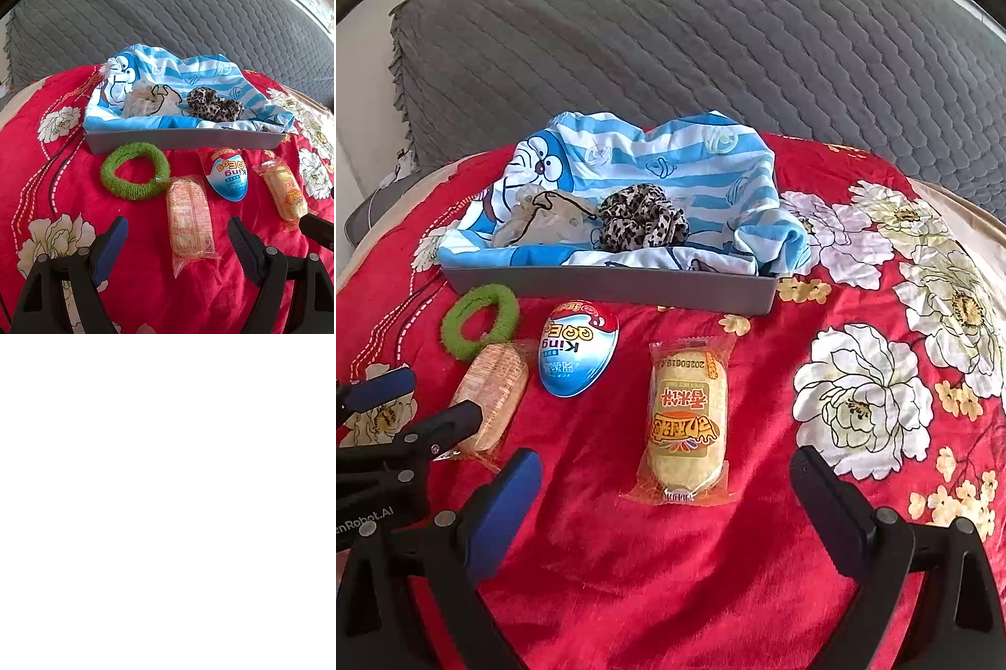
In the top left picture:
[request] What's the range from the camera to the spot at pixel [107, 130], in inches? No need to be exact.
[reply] It's 7 inches away.
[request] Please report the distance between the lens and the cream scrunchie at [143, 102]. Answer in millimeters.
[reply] Somewhere near 208 millimeters.
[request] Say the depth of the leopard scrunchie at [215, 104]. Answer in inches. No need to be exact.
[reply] About 9 inches from the camera.
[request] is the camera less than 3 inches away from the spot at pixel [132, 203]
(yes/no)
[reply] no
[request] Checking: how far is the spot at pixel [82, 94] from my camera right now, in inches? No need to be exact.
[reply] The camera is 11 inches from the spot at pixel [82, 94].
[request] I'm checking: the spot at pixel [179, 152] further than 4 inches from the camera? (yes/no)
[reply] yes
